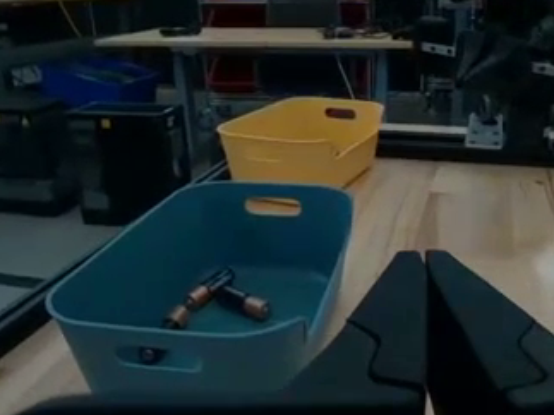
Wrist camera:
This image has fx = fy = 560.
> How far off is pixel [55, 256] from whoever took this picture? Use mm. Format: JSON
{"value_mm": 2442}
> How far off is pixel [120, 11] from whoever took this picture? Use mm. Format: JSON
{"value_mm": 4263}
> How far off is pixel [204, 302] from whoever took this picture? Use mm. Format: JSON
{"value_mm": 437}
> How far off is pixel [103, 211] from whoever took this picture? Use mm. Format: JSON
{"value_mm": 2758}
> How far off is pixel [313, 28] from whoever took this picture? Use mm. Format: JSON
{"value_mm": 3392}
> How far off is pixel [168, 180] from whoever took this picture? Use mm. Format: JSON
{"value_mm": 2608}
